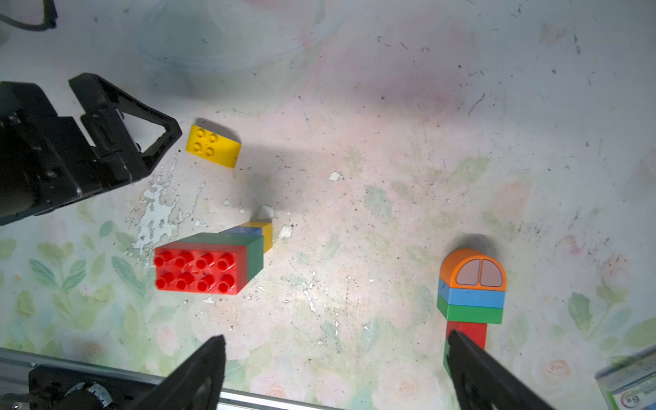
the surface at (95,141)–the surface at (326,93) distance	0.223 m
viewer distance to the surface at (486,267)	0.265 m
camera depth of the surface at (312,96)	0.288 m
